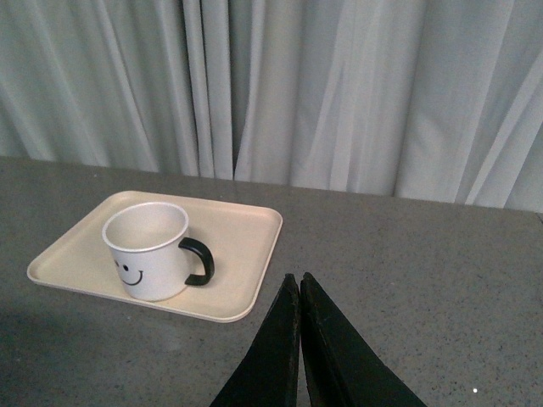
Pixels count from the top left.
Looking at this photo, what's the depth of the spot at (x=232, y=235)?
It's about 0.518 m away.
Say how far the spot at (x=338, y=287) is from the spot at (x=327, y=153).
Straight line: 0.251 m.
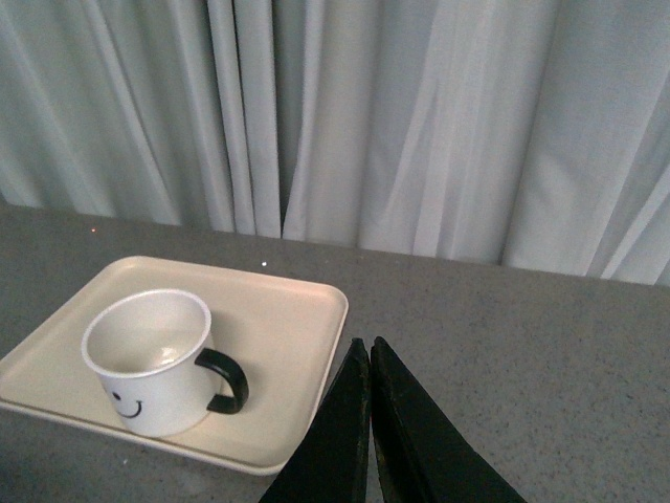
Looking at this photo, what's the depth of the spot at (x=62, y=349)?
It's about 0.424 m away.
Say how far the spot at (x=251, y=178) is from the spot at (x=557, y=263).
Straight line: 0.407 m.
